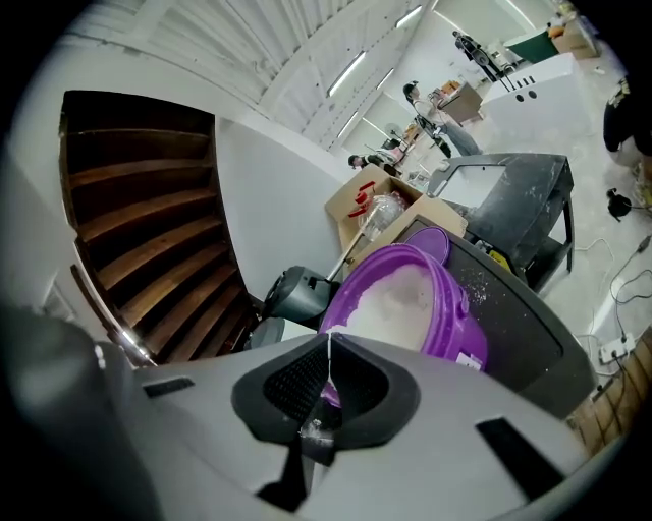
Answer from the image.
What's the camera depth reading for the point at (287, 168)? approximately 1.23m
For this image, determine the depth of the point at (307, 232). approximately 1.48m
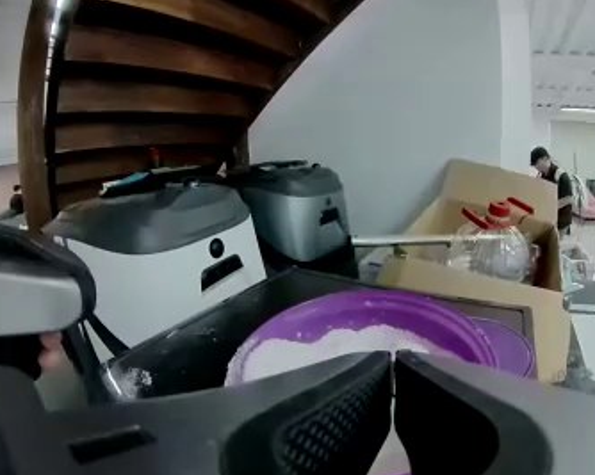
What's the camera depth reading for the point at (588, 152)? approximately 2.91m
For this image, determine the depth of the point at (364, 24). approximately 1.21m
